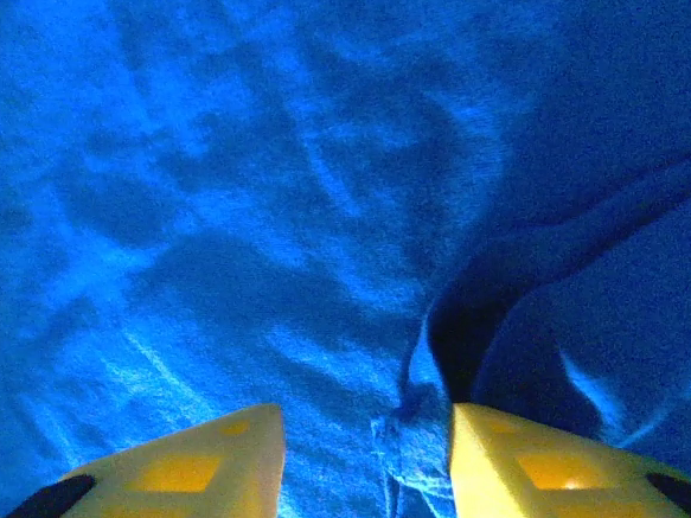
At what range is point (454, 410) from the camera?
3.43 inches

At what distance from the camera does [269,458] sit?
0.084 metres

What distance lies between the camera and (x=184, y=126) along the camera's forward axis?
0.123 m

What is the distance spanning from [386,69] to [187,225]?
0.070 metres

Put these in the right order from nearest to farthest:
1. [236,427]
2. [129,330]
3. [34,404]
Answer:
[236,427]
[129,330]
[34,404]

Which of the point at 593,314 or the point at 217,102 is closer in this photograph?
the point at 593,314

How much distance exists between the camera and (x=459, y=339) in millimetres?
99

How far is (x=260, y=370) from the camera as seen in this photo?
135mm

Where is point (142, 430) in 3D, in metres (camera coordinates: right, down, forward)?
(-0.074, 0.063, 0.171)

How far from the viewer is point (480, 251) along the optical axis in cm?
9.1

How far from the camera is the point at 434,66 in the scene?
0.299 ft

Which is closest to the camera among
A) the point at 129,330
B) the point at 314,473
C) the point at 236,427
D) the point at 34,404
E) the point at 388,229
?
the point at 236,427

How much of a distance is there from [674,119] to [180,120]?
11.1cm

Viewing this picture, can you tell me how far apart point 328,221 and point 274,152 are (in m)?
0.021

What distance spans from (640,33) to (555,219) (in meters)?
0.034

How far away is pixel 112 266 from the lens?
15.3cm

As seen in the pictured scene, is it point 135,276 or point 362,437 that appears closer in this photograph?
point 362,437

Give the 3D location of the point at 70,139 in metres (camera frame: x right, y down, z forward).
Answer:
(-0.085, -0.037, 0.144)

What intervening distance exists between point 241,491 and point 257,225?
0.069 meters

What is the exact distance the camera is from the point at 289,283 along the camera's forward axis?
121 mm

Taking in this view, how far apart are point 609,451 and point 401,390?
0.053 metres

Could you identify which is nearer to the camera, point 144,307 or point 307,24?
point 307,24

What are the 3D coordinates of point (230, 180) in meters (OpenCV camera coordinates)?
(-0.030, -0.020, 0.120)
